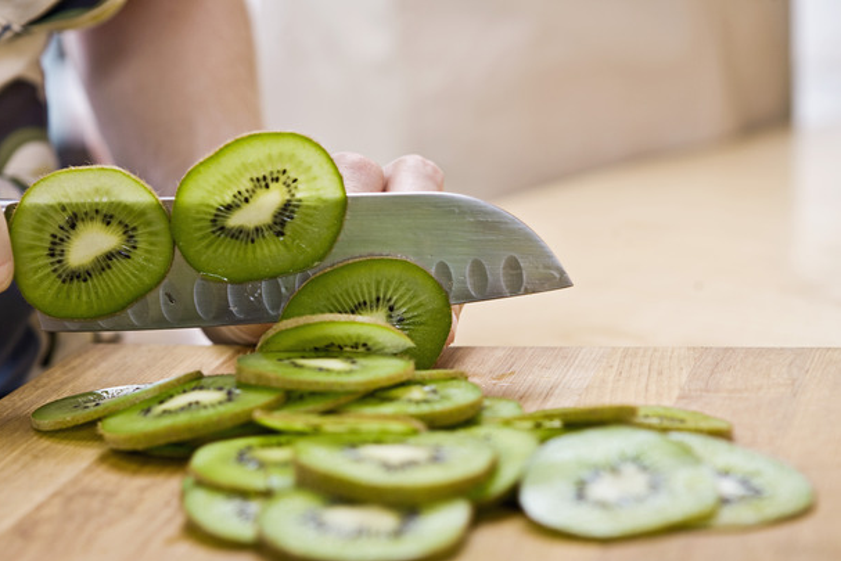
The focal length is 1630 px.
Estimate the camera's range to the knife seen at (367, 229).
20.8 in.
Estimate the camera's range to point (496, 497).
16.4 in.
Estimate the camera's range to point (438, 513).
15.9 in.
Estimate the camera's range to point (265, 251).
20.8 in.
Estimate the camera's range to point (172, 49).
26.9 in.
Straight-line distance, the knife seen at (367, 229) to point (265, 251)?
1.3 in.
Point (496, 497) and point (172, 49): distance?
12.8 in.
